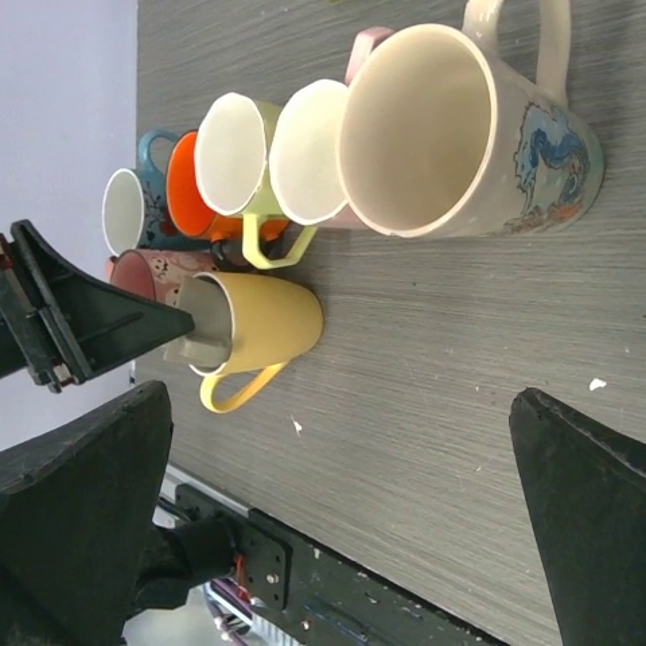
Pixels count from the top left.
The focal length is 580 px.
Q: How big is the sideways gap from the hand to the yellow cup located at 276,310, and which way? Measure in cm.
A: Left 5.5 centimeters.
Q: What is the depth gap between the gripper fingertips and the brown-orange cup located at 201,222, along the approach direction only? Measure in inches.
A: 11.8 inches.
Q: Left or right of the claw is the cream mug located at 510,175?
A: Right.
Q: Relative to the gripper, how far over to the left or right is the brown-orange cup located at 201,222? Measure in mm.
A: Left 122 millimeters.
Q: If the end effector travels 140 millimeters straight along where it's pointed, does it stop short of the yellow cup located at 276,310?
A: Yes.
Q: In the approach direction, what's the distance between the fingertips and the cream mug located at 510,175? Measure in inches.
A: 5.2 inches.
